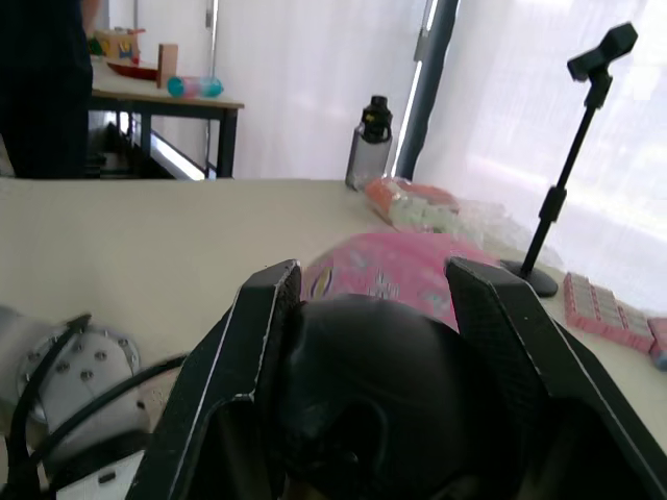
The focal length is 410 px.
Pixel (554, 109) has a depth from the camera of 822 millimetres.
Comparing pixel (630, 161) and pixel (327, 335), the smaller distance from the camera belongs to pixel (327, 335).
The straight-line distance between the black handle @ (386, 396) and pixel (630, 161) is 872 millimetres.
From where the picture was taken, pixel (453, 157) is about 1029 millimetres away.
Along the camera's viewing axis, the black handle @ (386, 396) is 61 millimetres out.
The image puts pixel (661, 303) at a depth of 705 millimetres.
